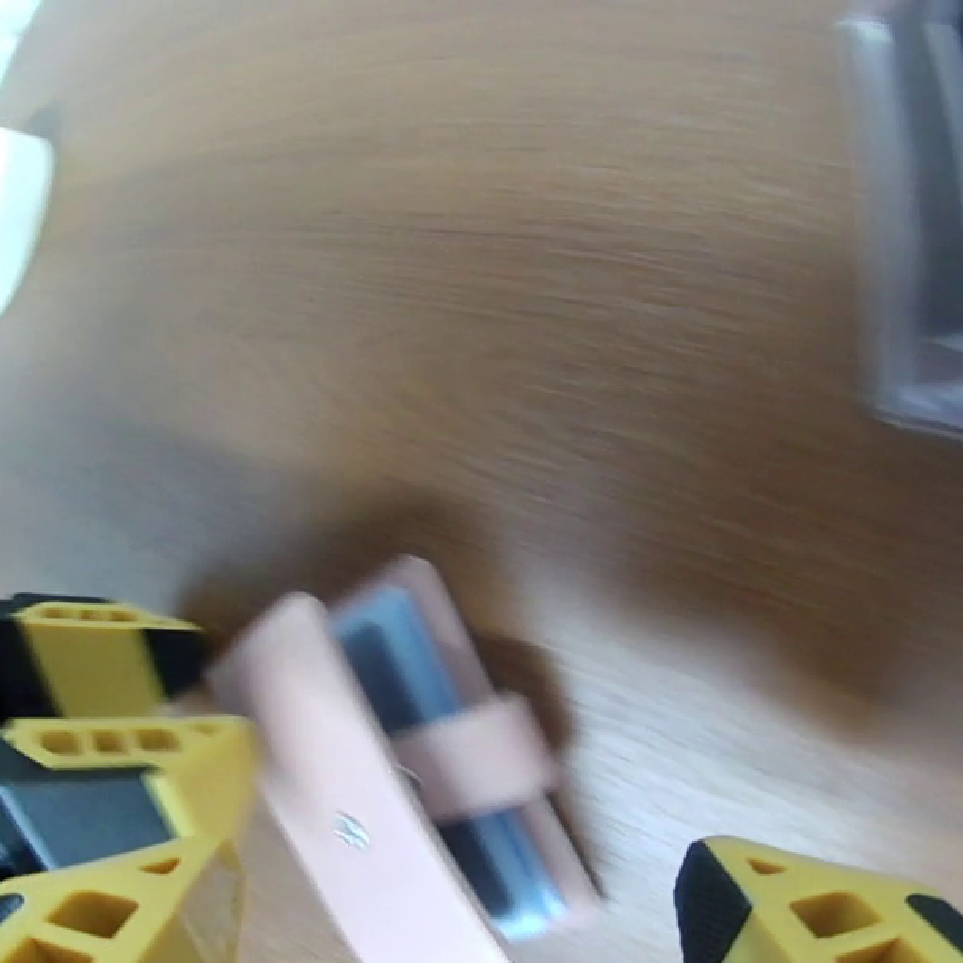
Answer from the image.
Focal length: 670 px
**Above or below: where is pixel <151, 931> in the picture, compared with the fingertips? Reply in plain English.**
In the picture, pixel <151, 931> is below the fingertips.

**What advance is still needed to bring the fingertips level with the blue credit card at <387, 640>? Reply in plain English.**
The forward distance from the fingertips along the gripper's pointing direction to the blue credit card at <387, 640> is 75 mm.

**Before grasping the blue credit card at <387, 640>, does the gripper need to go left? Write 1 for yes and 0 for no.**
1

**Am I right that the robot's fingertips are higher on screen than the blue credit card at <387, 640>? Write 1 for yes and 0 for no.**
0.

